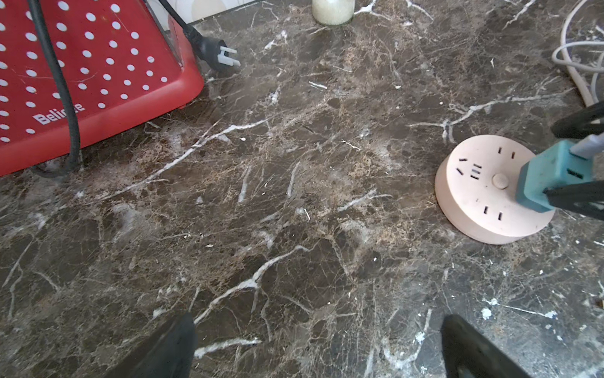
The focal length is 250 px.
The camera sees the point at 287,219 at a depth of 26.9 centimetres.
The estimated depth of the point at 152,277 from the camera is 26.0 centimetres.
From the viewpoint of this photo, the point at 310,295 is 24.0 centimetres away.
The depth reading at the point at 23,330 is 25.3 centimetres.
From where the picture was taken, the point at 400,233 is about 25.3 centimetres away.
